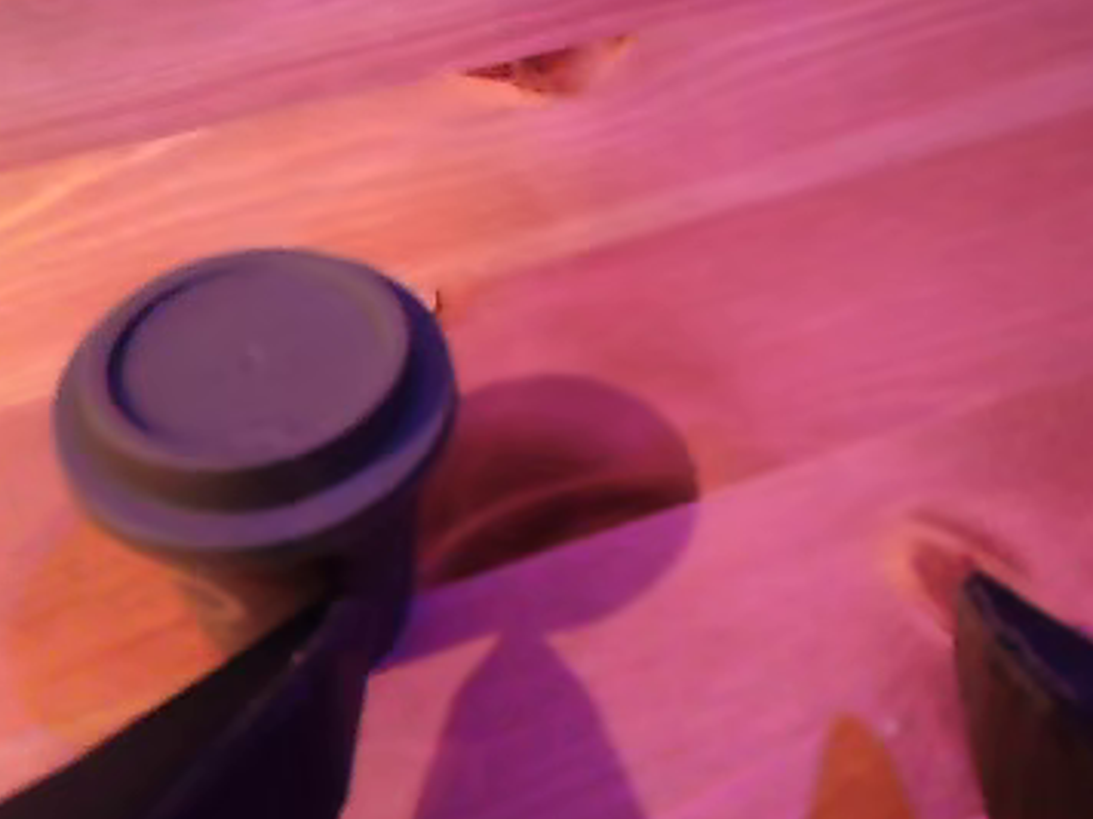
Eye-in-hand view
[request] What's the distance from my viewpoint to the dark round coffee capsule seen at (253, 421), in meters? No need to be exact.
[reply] About 0.12 m.
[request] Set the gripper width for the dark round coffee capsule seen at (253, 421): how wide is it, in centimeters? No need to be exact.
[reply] I'd estimate 4 cm.
